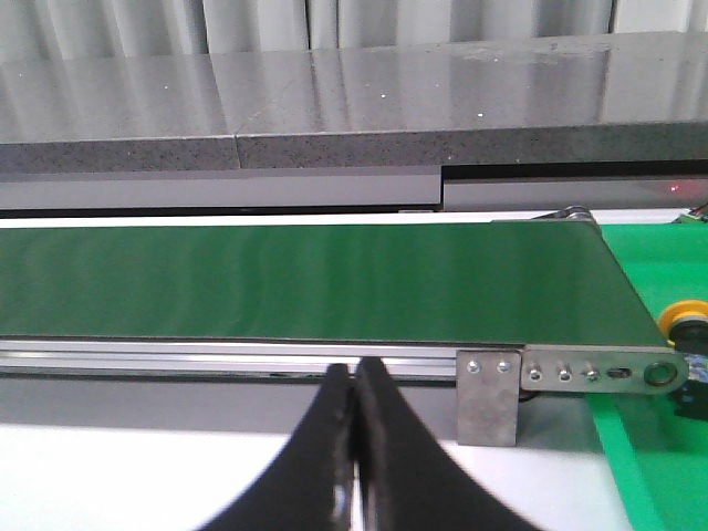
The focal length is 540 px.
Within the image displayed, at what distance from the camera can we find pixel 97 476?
32.4cm

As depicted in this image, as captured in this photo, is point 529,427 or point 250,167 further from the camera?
point 250,167

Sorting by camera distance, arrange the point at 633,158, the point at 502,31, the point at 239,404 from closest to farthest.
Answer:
the point at 239,404
the point at 633,158
the point at 502,31

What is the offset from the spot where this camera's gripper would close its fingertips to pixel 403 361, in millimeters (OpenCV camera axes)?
(25, 28, 187)

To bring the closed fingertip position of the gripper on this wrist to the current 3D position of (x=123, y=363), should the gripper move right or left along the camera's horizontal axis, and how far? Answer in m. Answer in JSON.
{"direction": "left", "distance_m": 0.143}

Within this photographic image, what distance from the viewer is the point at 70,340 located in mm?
330

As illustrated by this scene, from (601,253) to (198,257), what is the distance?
11.32 inches

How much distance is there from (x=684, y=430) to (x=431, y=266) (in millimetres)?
176

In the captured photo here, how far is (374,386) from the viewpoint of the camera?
0.326ft

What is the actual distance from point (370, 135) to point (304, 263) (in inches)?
9.01

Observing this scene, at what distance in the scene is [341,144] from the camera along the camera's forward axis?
57.6 cm

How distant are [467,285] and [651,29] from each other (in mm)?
944

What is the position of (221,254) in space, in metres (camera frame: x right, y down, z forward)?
(-0.103, 0.001, 0.408)

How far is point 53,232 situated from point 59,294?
4.48 inches

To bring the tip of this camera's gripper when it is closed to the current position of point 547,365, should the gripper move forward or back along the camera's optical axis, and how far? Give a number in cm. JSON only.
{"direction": "forward", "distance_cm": 17.0}

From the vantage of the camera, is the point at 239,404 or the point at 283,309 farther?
the point at 239,404

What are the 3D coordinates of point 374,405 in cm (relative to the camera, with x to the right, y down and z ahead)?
(0.3, 2.6, 9.2)

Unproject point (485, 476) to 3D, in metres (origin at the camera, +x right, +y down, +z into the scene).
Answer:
(0.071, 0.124, 0.304)

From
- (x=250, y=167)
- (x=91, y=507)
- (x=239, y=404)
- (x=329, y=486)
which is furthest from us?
(x=250, y=167)

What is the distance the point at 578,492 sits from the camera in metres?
0.291

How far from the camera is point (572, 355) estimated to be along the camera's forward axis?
0.929ft

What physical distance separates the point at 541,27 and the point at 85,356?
3.471ft

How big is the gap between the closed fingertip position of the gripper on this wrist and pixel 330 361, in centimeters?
19.7

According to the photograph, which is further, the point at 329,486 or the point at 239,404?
the point at 239,404

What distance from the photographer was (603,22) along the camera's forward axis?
1051 mm

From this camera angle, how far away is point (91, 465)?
331mm

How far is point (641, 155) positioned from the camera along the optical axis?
542mm
